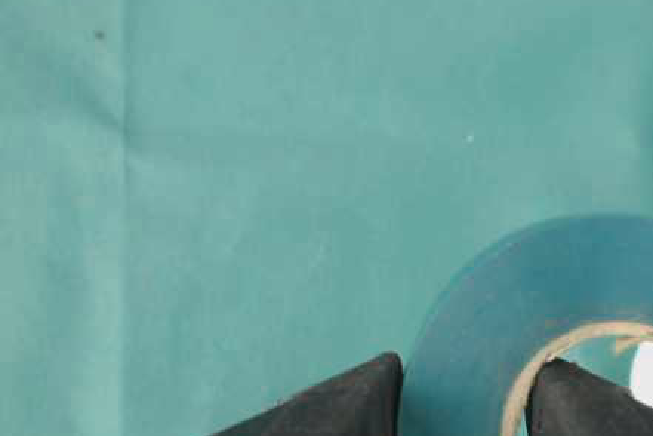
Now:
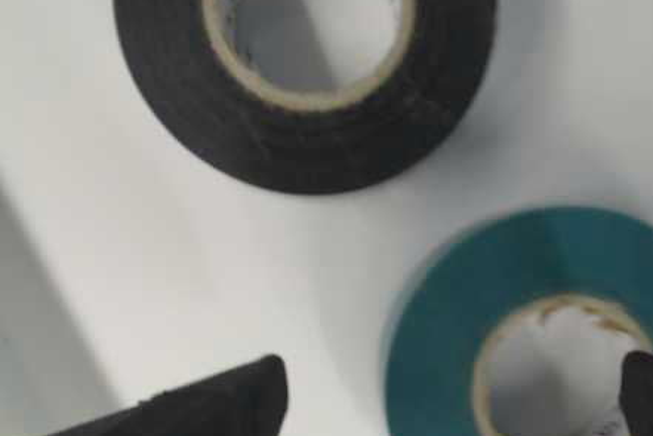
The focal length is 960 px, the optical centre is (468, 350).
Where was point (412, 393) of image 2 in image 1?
out of view
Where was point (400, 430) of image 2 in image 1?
out of view
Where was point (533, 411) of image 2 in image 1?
out of view
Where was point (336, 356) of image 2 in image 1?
out of view
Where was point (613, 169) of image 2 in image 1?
out of view
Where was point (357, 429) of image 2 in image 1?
out of view
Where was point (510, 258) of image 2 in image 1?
out of view
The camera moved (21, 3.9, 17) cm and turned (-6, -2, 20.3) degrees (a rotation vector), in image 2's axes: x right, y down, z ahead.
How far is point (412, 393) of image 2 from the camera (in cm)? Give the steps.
Same point in image 1: out of view, so can't triangulate
Estimated depth ≈ 18.3 cm
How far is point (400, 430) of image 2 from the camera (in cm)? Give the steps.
Same point in image 1: out of view, so can't triangulate
Estimated depth ≈ 18.5 cm
